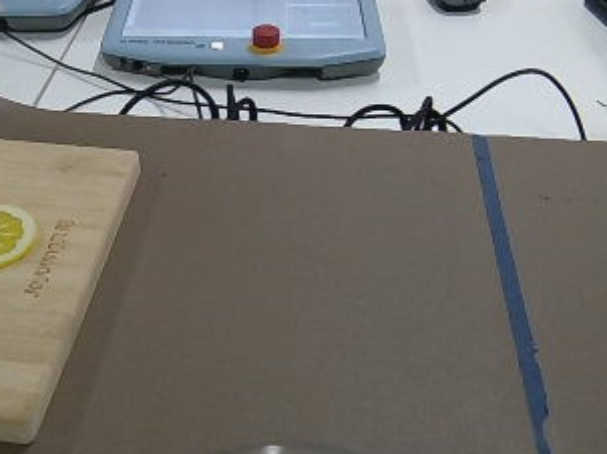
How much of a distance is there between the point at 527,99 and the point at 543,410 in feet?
1.781

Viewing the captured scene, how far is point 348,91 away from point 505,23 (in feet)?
0.886

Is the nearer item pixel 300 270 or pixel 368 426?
pixel 368 426

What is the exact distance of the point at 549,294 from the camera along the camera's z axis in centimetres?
54.5

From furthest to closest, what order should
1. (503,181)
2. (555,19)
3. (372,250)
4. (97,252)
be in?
(555,19)
(503,181)
(372,250)
(97,252)

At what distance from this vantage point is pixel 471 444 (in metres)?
0.452

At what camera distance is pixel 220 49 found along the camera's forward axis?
0.951 meters

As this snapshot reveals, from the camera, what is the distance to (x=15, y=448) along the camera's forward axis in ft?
1.401

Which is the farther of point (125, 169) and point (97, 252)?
point (125, 169)

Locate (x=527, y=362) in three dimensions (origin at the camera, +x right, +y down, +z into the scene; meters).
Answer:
(0.114, 0.069, 0.499)

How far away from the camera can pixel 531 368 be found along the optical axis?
496 mm

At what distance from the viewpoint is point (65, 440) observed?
0.434 metres

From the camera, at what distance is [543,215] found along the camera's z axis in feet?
1.994

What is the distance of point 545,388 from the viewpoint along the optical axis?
485 mm

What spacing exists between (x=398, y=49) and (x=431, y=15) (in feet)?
0.358

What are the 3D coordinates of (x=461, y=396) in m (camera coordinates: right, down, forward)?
(0.077, 0.084, 0.477)

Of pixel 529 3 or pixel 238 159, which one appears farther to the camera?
pixel 529 3

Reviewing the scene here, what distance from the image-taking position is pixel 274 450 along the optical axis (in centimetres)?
43.9

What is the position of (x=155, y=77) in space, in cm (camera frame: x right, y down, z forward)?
(-15.3, -15.5, 94.8)

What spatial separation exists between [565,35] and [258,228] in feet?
2.104

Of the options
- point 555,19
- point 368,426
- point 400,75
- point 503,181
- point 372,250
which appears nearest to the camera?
point 368,426

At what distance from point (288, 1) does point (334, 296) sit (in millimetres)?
609

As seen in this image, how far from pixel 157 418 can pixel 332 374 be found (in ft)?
0.303
